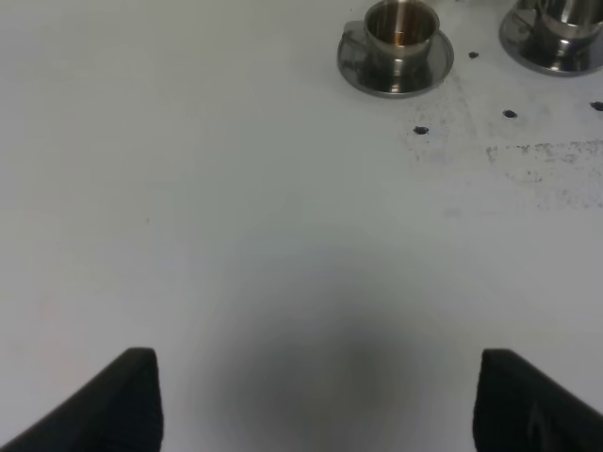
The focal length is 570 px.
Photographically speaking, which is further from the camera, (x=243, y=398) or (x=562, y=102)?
(x=562, y=102)

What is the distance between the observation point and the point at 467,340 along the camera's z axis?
342 millimetres

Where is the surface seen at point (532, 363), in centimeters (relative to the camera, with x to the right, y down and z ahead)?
(13.1, 7.7, 33.4)

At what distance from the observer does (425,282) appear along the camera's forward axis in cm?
36.2

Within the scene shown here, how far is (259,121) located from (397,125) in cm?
10.4

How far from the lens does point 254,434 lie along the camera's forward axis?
318 mm

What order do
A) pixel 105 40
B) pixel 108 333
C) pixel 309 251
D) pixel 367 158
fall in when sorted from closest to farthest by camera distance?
pixel 108 333 → pixel 309 251 → pixel 367 158 → pixel 105 40

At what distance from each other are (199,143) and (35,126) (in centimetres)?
12.8

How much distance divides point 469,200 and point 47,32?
1.250 ft

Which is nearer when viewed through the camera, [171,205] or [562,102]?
[171,205]

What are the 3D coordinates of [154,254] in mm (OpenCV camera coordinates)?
(-101, 17, 379)

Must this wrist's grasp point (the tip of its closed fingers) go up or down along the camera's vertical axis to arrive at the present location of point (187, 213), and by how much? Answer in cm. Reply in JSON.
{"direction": "up", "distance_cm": 4.1}

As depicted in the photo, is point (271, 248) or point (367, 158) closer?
point (271, 248)

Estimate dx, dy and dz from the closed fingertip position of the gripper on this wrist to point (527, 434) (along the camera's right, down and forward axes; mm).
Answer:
(34, 5, -25)

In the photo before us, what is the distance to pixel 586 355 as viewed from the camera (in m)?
0.334

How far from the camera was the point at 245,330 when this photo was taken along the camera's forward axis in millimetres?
350

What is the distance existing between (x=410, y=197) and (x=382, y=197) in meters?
0.019

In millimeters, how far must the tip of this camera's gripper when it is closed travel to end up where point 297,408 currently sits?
213

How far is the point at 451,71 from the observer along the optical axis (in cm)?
45.8

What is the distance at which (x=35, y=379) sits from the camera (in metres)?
0.338

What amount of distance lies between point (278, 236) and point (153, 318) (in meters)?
0.096

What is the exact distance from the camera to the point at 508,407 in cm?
10.6

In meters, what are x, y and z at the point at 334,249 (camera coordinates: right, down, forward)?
(0.019, 0.013, 0.377)

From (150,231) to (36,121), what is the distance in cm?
14.3

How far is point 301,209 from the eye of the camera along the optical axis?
0.394m

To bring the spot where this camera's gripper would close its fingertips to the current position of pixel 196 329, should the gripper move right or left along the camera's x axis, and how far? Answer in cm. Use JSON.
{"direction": "left", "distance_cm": 7.1}

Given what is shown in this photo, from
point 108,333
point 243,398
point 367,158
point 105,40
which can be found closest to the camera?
point 243,398
